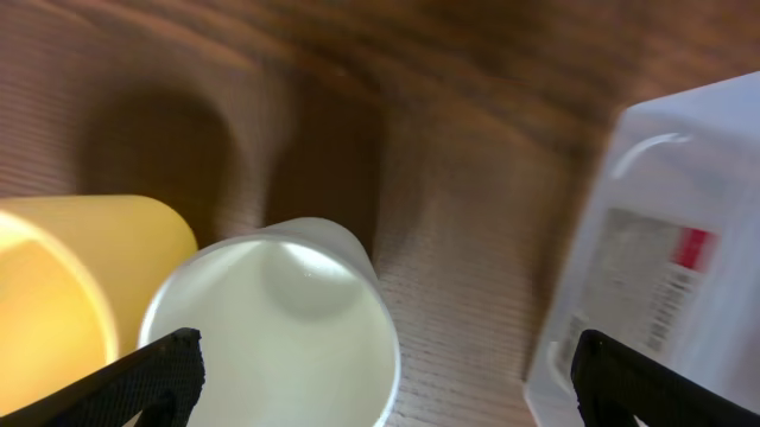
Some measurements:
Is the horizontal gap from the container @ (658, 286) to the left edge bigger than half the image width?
Yes.
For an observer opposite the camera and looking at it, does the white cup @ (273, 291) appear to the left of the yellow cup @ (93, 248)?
Yes.
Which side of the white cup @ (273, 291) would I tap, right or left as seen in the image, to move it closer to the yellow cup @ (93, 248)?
Right.
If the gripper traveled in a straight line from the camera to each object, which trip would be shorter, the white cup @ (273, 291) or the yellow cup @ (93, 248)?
The yellow cup.
